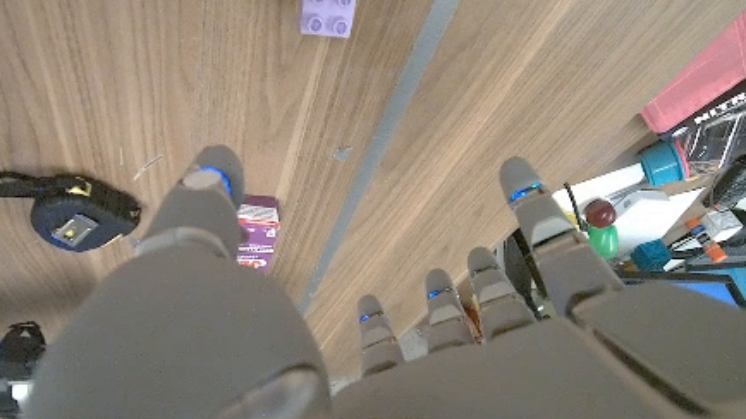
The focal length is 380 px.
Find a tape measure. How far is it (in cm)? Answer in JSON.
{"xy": [86, 212], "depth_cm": 31.4}
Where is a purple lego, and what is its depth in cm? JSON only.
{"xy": [327, 6], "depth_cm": 22.6}
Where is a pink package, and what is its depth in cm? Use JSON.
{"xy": [721, 66], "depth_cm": 47.0}
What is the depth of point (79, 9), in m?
0.229
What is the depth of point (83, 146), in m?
0.302
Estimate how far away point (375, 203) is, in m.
0.432
